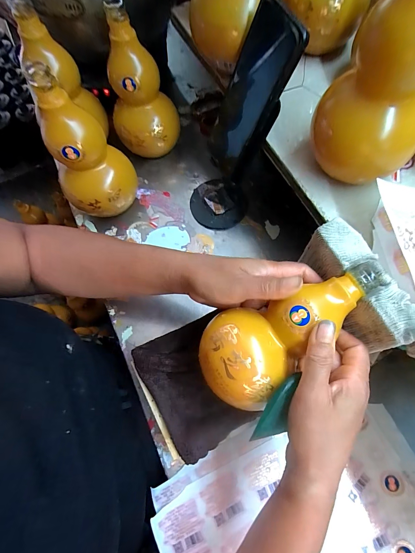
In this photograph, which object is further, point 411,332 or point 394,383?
point 394,383

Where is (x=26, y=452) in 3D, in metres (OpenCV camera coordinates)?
(-0.116, 0.115, 0.171)

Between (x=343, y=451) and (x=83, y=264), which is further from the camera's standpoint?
(x=83, y=264)

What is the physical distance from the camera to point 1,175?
1140 mm

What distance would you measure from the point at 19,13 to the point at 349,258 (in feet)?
1.509

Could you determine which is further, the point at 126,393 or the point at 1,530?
the point at 126,393

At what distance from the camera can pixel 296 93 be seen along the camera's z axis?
35.9 centimetres

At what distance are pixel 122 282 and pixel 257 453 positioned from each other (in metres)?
0.252

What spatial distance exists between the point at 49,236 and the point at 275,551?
1.188 ft

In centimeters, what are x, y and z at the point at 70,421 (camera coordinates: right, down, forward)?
(-10.3, 11.3, 20.1)

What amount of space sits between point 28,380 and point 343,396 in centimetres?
23.5

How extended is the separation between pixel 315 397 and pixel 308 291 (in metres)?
0.093

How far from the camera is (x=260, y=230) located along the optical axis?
43.0 centimetres

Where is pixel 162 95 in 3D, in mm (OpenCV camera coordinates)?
(-63, -268, 457)

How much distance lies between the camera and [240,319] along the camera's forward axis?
0.799ft

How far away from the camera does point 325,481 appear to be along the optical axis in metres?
0.168

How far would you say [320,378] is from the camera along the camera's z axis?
0.615 feet

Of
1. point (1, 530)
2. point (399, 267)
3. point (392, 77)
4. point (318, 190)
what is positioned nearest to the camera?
point (1, 530)

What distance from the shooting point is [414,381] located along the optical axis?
321mm

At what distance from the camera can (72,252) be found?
31.0cm

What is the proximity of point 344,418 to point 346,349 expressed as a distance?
0.068m

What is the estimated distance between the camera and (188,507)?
10.67 inches

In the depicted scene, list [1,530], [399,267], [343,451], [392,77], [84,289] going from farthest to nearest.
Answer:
[84,289] → [399,267] → [392,77] → [343,451] → [1,530]
